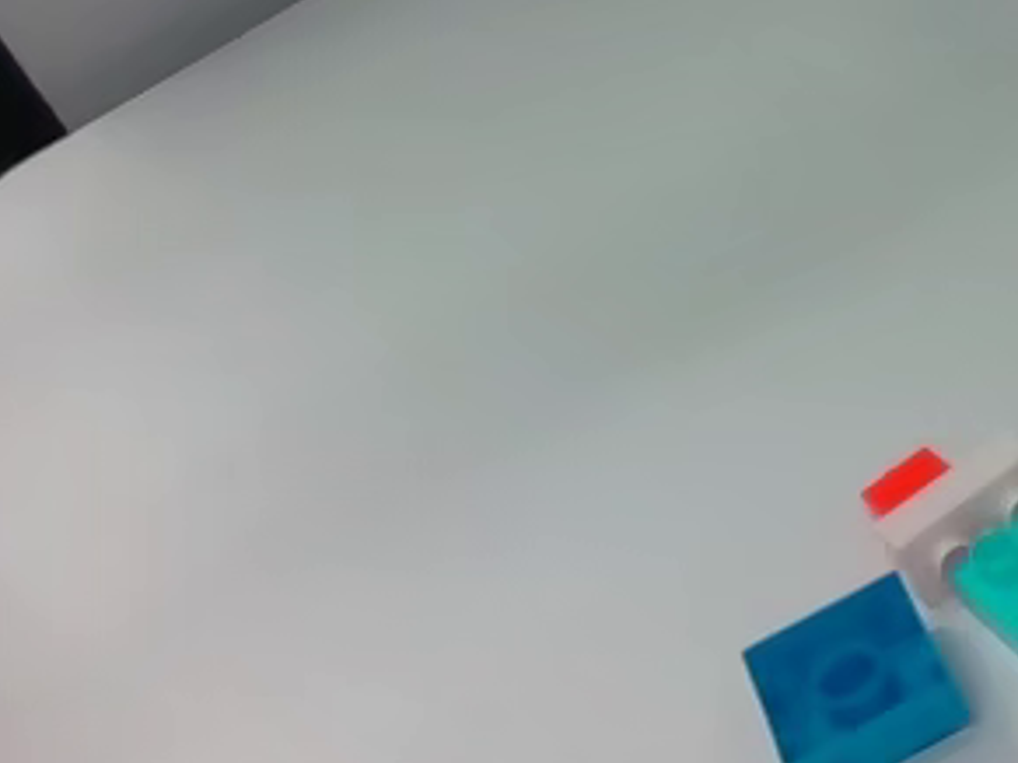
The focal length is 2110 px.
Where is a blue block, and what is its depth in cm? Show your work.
Pixel: (855, 691)
Edges: (774, 732), (935, 647)
Span in the image = √((935 - 774)² + (732 - 647)²) = 182 px
Real span ≈ 3.1 cm
Distance = focal length × real span / span in the image = 2110 × 3.1 / 182 = 35.9 cm
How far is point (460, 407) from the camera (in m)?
0.507
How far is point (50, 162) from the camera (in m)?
0.753
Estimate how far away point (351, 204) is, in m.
0.620
